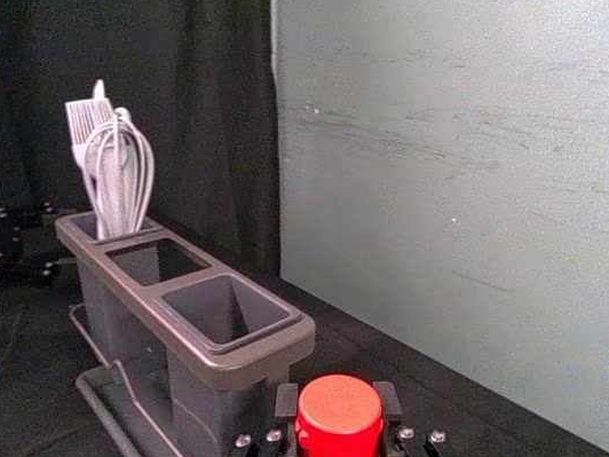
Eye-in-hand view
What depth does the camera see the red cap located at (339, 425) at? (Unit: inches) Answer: 5.2 in
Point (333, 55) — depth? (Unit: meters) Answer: 0.829 m
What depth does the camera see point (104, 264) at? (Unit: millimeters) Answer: 273 mm
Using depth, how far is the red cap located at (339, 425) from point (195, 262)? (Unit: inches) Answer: 7.1 in
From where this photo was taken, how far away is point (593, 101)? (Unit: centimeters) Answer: 55.3 cm
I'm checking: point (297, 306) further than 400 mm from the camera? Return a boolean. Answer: true
